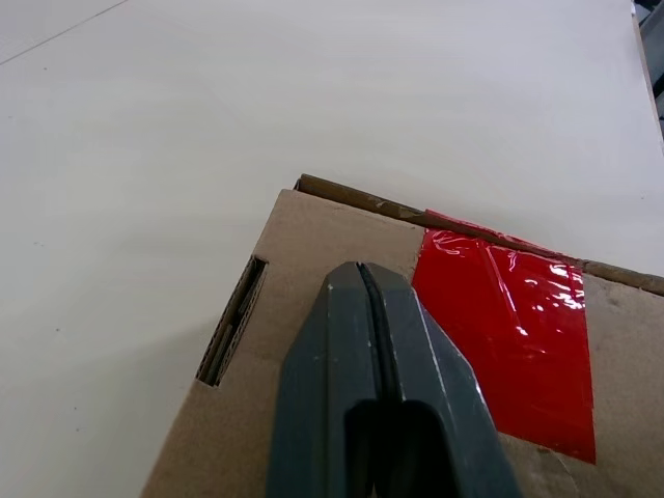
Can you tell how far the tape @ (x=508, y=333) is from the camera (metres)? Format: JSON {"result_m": 0.096}
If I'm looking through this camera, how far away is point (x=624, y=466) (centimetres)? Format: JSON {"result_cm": 8.3}
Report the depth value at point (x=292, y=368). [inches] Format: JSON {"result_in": 2.5}
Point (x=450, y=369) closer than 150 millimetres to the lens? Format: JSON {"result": true}
